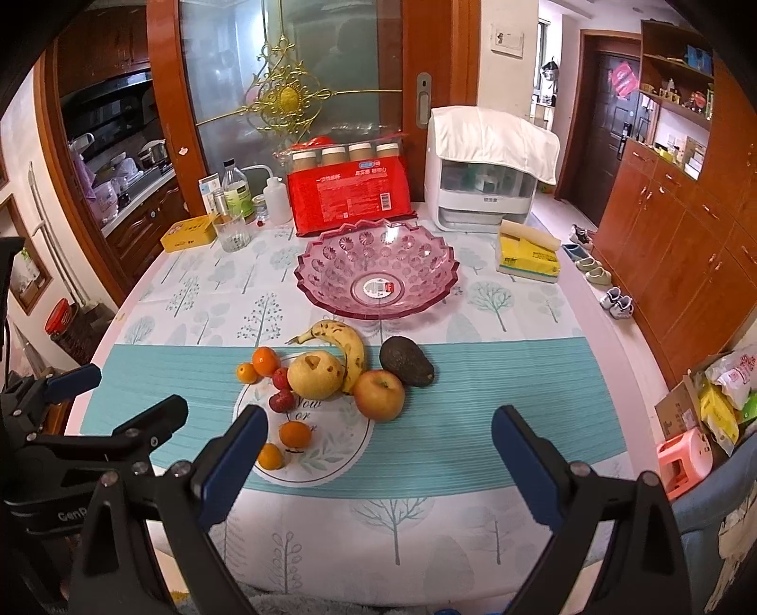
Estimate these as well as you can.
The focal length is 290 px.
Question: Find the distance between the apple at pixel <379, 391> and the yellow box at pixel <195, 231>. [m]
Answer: 0.688 m

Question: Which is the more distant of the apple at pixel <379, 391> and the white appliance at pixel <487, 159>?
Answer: The white appliance

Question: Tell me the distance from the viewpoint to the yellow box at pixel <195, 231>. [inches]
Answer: 25.6 in

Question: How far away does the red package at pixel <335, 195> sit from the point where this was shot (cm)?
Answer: 60.6 cm

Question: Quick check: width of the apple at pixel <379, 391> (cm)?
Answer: 6.3 cm

